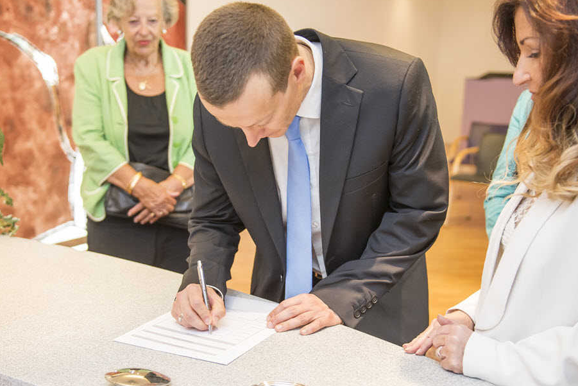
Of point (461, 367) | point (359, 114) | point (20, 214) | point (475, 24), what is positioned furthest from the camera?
point (475, 24)

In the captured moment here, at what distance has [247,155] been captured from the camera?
1954 mm

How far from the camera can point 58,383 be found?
1.23 meters

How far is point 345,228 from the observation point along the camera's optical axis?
195 cm

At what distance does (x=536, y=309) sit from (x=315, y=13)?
6.64m

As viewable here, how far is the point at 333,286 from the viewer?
1778mm

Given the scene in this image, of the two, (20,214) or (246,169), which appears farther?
(20,214)

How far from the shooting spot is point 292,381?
1.26 meters

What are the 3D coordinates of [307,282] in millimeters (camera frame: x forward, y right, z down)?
(1962, 53, 256)

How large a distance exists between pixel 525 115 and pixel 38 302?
1.69 meters

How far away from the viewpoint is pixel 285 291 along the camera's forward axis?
6.63 feet

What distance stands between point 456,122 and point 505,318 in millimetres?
10235

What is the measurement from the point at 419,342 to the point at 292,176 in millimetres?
658

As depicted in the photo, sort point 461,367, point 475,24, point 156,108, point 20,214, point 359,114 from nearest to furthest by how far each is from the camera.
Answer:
point 461,367 → point 359,114 → point 156,108 → point 20,214 → point 475,24

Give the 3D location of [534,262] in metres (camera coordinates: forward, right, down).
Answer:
(1.31, 0.47, 0.13)

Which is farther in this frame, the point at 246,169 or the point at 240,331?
the point at 246,169

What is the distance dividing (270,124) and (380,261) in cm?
48

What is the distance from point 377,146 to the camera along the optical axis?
1.89 meters

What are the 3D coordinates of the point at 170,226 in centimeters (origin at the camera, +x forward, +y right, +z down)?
(320, -55, 16)

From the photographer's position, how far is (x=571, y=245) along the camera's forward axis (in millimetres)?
1265

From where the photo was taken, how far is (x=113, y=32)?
5052 mm

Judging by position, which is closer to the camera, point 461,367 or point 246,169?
point 461,367

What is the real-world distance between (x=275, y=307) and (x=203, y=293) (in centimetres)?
22
